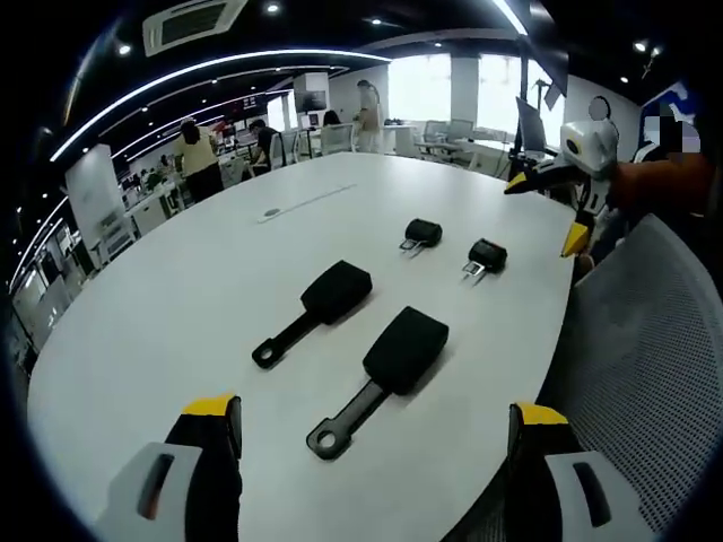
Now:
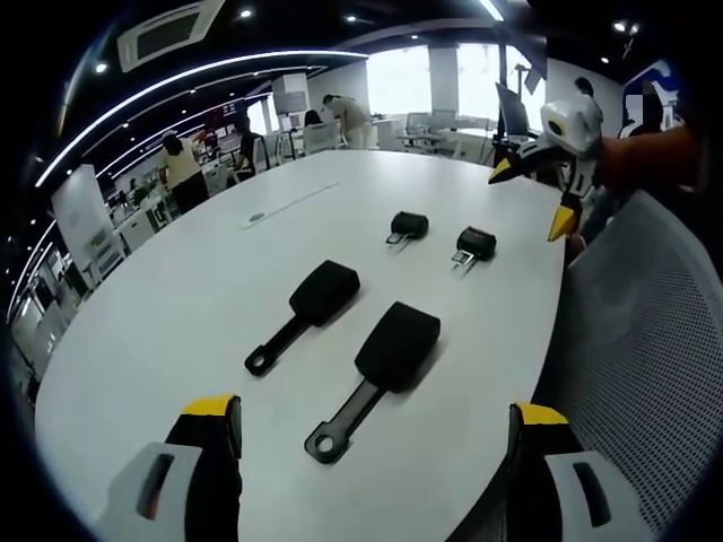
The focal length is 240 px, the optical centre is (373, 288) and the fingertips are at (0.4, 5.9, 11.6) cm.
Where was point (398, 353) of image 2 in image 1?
[405, 357]
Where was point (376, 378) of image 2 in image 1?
[382, 380]
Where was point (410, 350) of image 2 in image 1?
[417, 354]
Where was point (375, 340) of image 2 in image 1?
[384, 342]
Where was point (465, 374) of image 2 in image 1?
[470, 381]
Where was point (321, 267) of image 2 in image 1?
[335, 266]
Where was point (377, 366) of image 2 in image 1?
[384, 368]
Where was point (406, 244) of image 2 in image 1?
[419, 251]
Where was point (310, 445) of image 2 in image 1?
[311, 440]
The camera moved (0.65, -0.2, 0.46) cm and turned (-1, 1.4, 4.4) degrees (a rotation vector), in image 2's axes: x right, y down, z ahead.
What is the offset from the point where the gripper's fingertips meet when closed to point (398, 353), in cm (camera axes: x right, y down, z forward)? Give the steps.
Same point in image 1: (405, 357)
Lens distortion: small
Corrected for the turn = (405, 357) rotated by (1, -1.4, -4.4) degrees = (404, 350)
Parallax in x = 404 - 398 = 6 px, too small to triangulate
Depth ≈ 18.7 cm
Right of the camera ≈ 2.1 cm
Down from the camera ≈ 5.2 cm
From the fingertips = (right, down, depth) - fingertips = (2.1, 5.2, 18.7) - (0.4, 5.9, 11.6) = (1.7, -0.7, 7.1) cm
Between the fingers? no
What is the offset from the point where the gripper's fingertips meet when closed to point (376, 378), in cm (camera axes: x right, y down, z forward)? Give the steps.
Same point in image 1: (382, 380)
Lens distortion: small
Corrected for the turn = (382, 380) rotated by (1, -1.4, -4.4) degrees = (383, 374)
Parallax in x = 383 - 376 = 7 px, too small to triangulate
Depth ≈ 18.5 cm
Right of the camera ≈ 0.3 cm
Down from the camera ≈ 7.3 cm
From the fingertips = (right, down, depth) - fingertips = (0.3, 7.3, 18.5) - (0.4, 5.9, 11.6) = (-0.1, 1.4, 6.9) cm
Between the fingers? no
